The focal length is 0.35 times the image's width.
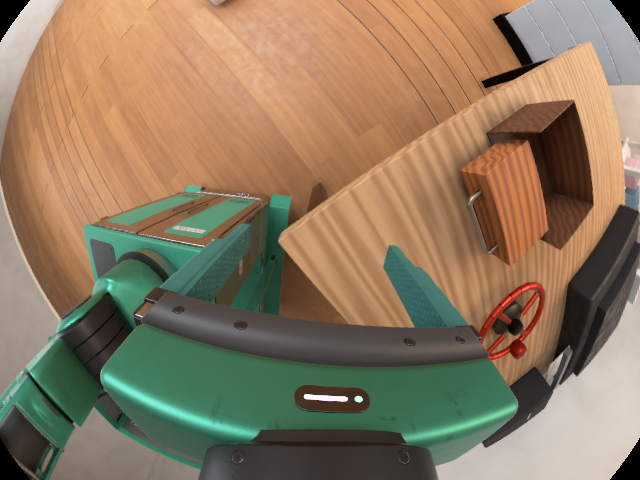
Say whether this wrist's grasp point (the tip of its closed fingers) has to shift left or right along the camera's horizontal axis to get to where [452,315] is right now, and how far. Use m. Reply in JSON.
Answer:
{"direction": "right", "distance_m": 0.074}

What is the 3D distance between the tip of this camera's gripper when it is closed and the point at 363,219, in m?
0.169

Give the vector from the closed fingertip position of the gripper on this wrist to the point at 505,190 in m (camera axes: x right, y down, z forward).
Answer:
(0.273, -0.079, 0.041)

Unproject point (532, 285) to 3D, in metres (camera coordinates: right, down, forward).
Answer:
(0.488, 0.104, 0.351)

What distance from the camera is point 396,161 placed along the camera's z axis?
1.066 feet

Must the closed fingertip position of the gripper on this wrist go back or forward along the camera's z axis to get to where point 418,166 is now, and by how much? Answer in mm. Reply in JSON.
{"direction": "forward", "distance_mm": 118}

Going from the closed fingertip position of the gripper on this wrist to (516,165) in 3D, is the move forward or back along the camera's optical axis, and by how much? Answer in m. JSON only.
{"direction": "forward", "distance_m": 0.027}

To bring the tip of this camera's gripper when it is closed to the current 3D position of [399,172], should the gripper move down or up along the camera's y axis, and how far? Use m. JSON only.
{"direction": "up", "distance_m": 0.112}

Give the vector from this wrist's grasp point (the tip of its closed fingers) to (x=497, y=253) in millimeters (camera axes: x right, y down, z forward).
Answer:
(323, 18, 116)

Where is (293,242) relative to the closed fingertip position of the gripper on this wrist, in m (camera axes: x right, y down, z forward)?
(-0.043, -0.002, 0.162)

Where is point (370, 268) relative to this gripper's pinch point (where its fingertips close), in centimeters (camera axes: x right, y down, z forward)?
(8.9, 4.4, 17.9)

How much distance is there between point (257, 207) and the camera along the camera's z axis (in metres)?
0.739

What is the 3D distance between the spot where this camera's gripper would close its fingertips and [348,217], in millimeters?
161

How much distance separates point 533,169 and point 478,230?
0.147 meters

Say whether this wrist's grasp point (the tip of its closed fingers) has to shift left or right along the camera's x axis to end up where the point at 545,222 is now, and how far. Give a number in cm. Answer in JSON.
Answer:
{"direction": "right", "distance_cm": 41.0}

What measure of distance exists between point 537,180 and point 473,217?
0.146 m

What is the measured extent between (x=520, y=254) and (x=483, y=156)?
181mm

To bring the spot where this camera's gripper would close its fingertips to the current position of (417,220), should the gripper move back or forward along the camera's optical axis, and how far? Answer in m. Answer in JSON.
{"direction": "forward", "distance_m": 0.149}

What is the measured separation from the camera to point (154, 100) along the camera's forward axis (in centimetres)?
88.2

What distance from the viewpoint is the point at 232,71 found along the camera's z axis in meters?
0.866
